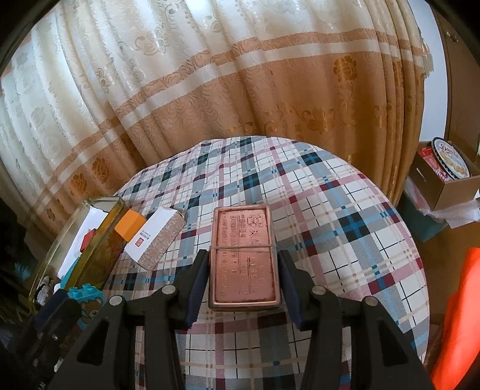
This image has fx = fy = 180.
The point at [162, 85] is 16.5 cm above the table.
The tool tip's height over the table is 2.3 cm.
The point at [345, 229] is 0.0 cm above the table.
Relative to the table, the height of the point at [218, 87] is 10.1 cm.
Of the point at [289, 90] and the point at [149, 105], the point at [149, 105] is higher.
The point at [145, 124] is 10.4 cm above the table.
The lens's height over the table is 13.2 cm.
